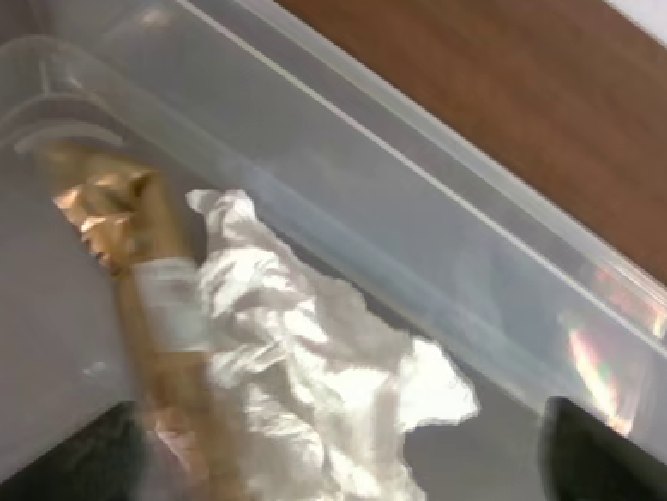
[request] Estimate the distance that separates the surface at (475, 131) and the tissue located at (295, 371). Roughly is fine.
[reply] The distance from the surface at (475, 131) to the tissue located at (295, 371) is 166 mm.
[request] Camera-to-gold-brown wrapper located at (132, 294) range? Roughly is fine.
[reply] The depth at the gold-brown wrapper located at (132, 294) is 204 mm.
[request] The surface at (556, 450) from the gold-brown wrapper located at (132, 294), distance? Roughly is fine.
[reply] Taking depth into account, the surface at (556, 450) and the gold-brown wrapper located at (132, 294) are 157 mm apart.
